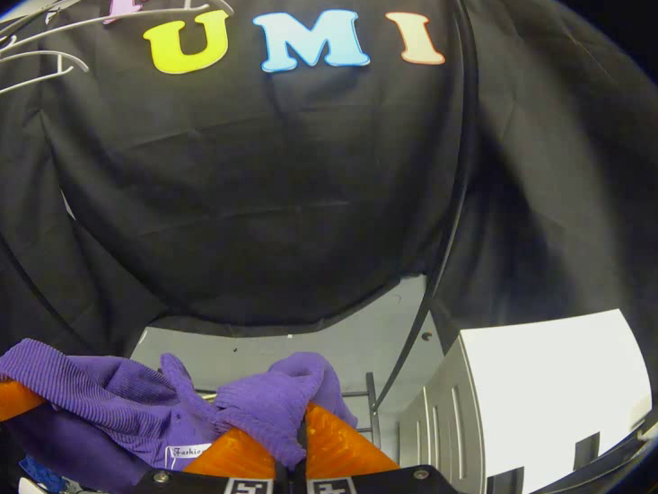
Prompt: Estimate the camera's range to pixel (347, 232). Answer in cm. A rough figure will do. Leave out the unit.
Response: 109

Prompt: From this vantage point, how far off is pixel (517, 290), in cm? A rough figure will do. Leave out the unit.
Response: 86

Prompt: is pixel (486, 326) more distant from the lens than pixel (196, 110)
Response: Yes

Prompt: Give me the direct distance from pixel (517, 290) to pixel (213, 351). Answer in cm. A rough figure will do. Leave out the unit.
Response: 119

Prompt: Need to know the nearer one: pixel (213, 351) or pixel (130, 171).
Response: pixel (130, 171)

